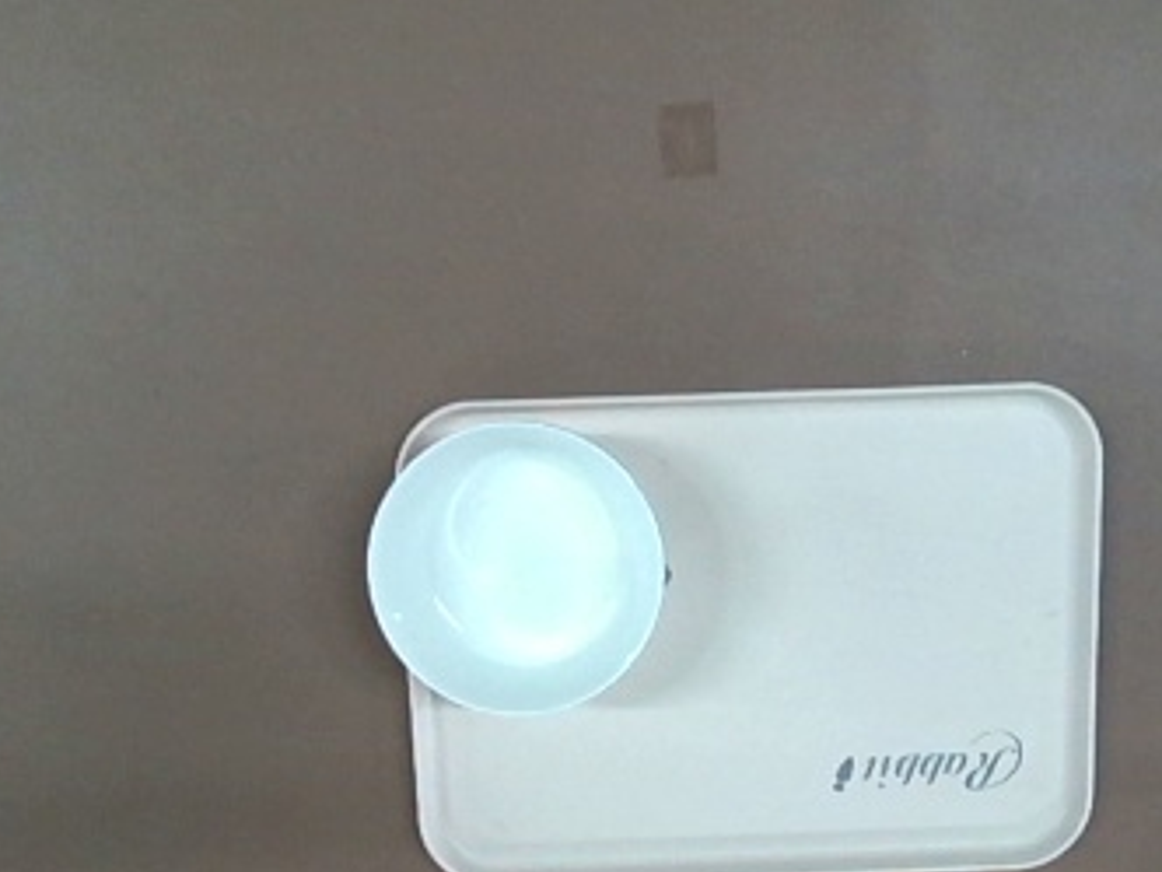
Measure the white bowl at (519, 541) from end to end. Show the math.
Real size ≈ 11.9 cm
Endpoints: (369, 569), (663, 569)
Size in the image = 663 − 369 = 294 px
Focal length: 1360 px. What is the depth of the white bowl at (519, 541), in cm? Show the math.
Depth = focal length × real size / size in the image = 1360 × 11.9 / 294 = 55.0 cm
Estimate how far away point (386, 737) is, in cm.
61.4
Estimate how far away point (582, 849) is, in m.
0.624
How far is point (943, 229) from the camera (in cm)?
57.5
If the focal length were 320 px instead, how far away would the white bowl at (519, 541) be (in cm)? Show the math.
Depth = focal length × real size / size in the image = 320 × 11.9 / 294 = 13.0 cm
